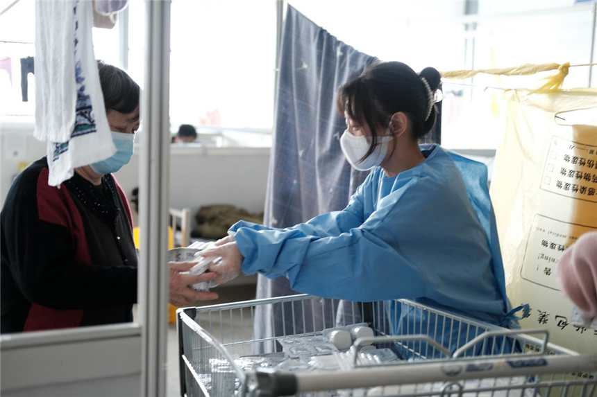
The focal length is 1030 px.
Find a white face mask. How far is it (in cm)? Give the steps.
Position in the image: (362, 150)
Endpoints: (340, 146), (387, 154)
Size in pixels = √((387 − 340)² + (154 − 146)²) = 48 px
Physical size ≈ 12.3 cm
Distance = focal length × physical size / size in pixels = 1030 × 12.3 / 48 = 263.9 cm
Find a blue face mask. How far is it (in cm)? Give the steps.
Position in the image: (118, 156)
Endpoints: (101, 174), (132, 134)
Size in pixels = √((132 − 101)² + (174 − 134)²) = 51 px
Physical size ≈ 12.7 cm
Distance = focal length × physical size / size in pixels = 1030 × 12.7 / 51 = 256.5 cm
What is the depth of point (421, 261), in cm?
247.6
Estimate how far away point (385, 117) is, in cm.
262.0
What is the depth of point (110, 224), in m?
2.65
